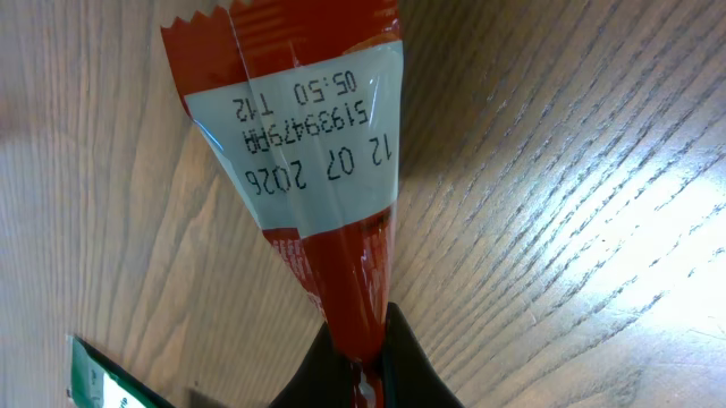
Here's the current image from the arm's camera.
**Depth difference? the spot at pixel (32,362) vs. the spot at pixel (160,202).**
15.6 cm, approximately.

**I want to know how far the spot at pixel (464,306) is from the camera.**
The spot at pixel (464,306) sits about 14.7 cm away.

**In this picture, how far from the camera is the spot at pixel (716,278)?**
The spot at pixel (716,278) sits about 11.0 cm away.

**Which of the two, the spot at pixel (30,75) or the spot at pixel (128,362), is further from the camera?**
The spot at pixel (128,362) sits farther back.

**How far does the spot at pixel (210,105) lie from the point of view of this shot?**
It's roughly 6.7 cm from the lens.

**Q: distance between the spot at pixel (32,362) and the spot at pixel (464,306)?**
Around 42.2 cm.

